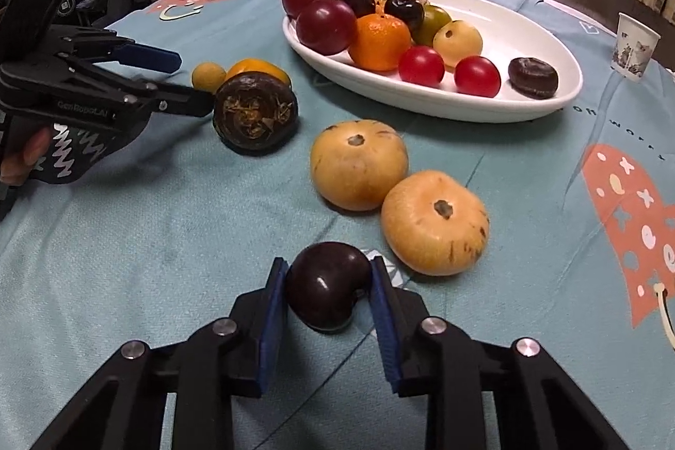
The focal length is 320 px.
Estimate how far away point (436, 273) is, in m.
0.113
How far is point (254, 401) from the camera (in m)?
0.094
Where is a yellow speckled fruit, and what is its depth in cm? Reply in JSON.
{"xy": [206, 76], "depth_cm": 20.3}
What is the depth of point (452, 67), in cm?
21.4
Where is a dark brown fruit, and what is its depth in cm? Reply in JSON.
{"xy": [255, 109], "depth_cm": 15.8}
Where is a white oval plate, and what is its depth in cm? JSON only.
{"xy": [510, 36], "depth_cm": 25.9}
